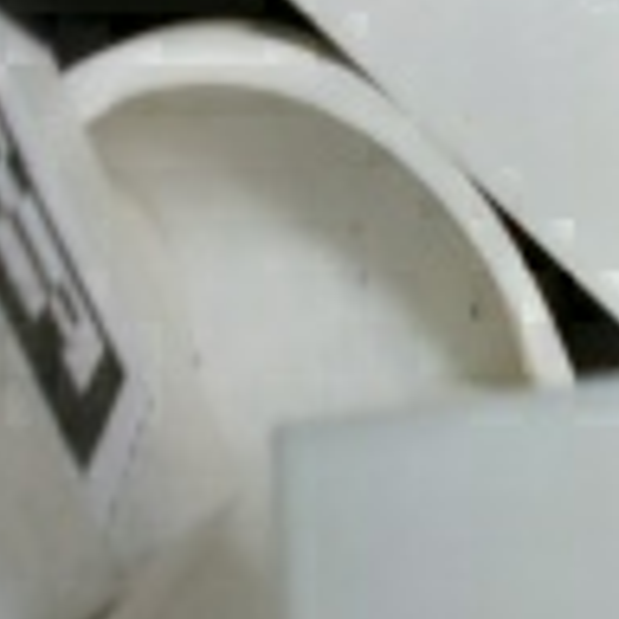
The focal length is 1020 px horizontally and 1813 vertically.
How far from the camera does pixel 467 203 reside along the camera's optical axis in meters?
0.123

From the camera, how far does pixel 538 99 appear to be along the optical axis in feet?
0.394

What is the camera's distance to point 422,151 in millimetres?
121

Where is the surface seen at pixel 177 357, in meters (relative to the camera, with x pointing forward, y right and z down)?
(0.135, -0.017, 0.004)

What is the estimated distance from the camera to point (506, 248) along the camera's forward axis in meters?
0.124

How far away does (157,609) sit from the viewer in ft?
0.497

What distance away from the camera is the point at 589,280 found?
0.123 m

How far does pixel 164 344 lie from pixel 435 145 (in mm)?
36

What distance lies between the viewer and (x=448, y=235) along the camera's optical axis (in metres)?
0.138

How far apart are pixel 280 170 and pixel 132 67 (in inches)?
1.03

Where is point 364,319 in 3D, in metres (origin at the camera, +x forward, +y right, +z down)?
(0.146, 0.008, 0.001)

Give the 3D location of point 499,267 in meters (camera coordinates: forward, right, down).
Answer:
(0.124, 0.023, -0.003)

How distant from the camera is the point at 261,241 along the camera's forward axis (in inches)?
5.73

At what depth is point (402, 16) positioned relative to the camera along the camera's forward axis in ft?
0.392

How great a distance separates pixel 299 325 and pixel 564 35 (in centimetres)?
4.6
